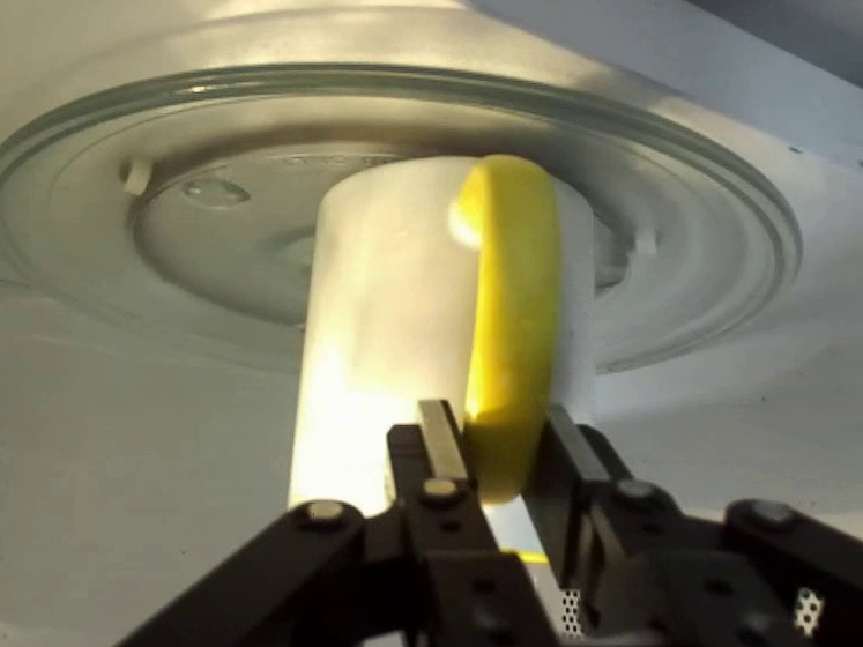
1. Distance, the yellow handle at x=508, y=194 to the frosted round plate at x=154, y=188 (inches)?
~4.9 in
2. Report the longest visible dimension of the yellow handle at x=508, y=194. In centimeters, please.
~7.1 cm
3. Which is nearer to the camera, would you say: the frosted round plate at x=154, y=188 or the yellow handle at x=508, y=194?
The yellow handle
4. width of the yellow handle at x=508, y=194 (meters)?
~0.016 m
